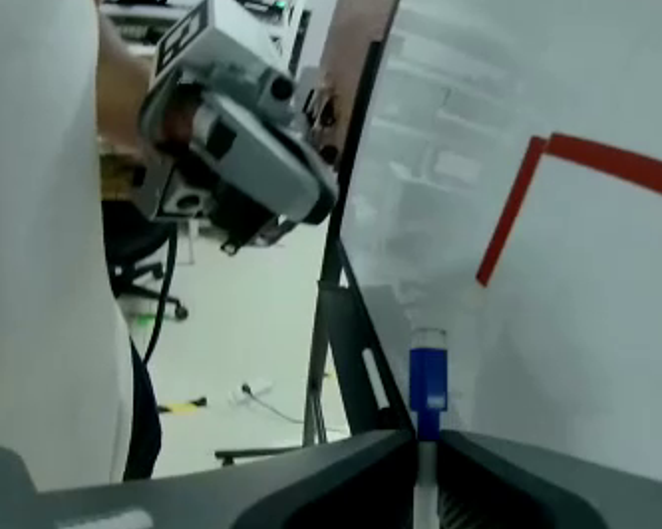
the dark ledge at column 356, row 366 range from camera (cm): 27
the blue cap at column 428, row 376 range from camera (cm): 11
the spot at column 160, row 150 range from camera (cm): 20
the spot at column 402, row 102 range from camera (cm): 28
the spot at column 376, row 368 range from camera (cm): 26
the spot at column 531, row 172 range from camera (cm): 11
